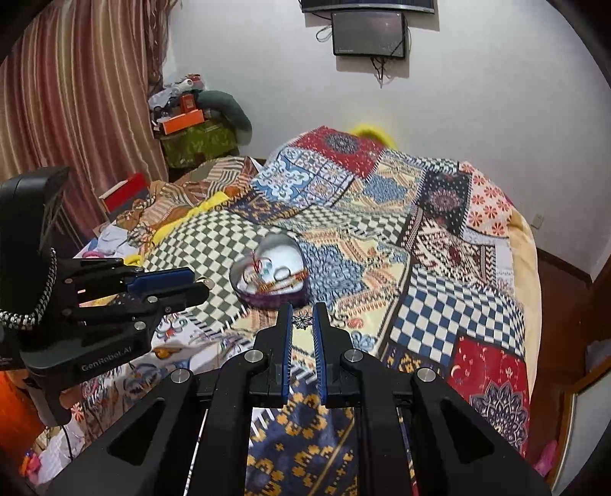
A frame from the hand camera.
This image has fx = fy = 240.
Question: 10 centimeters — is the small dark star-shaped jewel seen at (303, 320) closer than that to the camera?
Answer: no

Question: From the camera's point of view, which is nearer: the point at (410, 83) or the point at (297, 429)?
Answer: point at (297, 429)

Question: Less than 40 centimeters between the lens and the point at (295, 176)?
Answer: no

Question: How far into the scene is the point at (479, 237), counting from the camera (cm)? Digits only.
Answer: 43.8

